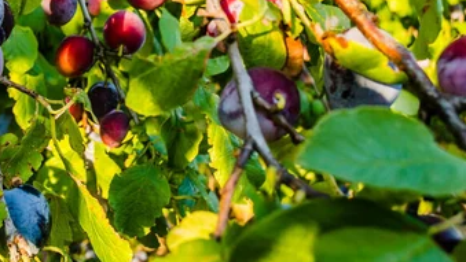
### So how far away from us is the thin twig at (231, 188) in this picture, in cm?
The thin twig at (231, 188) sits about 47.5 cm away.

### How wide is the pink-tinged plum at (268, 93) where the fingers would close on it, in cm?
I'd put it at 3.6 cm.

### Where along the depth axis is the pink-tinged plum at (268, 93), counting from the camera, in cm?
Maybe 56.0 cm.

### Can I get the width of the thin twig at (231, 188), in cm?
0.5 cm or so.

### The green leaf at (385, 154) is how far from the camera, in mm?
443 mm or so.

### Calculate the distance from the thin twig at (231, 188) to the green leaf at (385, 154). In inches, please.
2.6 in

